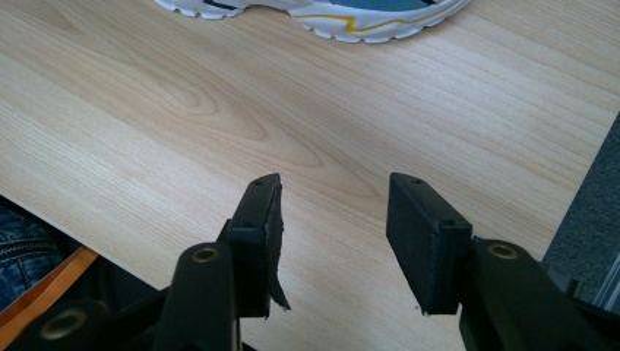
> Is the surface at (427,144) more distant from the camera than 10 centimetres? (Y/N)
Y
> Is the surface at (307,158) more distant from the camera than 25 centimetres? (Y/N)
N
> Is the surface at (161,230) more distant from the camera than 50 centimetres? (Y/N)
N
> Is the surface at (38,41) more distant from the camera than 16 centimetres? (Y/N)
Y
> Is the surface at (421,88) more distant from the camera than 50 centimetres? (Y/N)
N
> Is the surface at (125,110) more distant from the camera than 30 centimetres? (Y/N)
N
